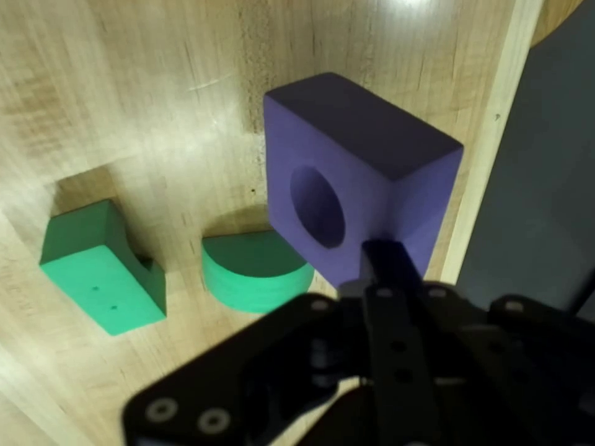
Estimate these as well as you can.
Operator: closest to cam between the purple block at (364, 186) and the small green arch at (98, 291)?
Robot: The purple block.
Operator: Is the distance from the camera to the green half-round at (254, 291) smaller than the distance from the camera to pixel (585, 262)?
Robot: Yes.
Operator: 7 centimeters: is pixel (386, 133) farther than that from the camera?
Robot: Yes.
